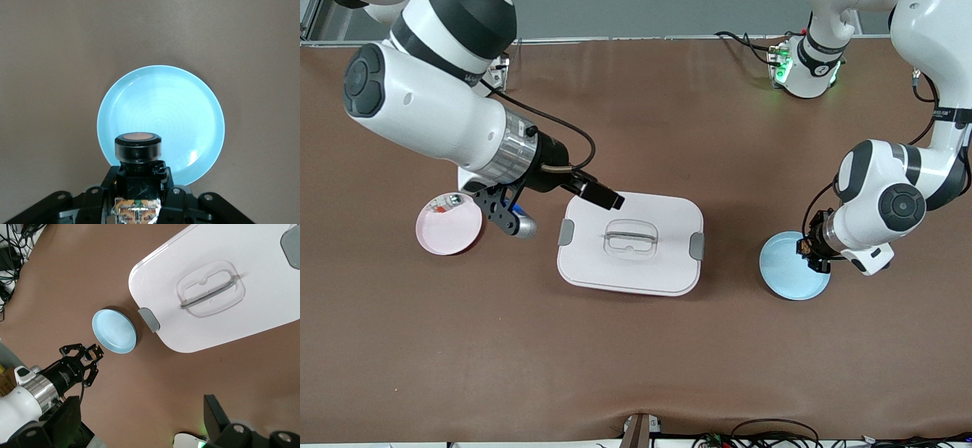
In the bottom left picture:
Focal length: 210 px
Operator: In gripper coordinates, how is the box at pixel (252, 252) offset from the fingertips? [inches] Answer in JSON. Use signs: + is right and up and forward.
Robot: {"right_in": 6.8, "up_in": 6.1, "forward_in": 7.8}
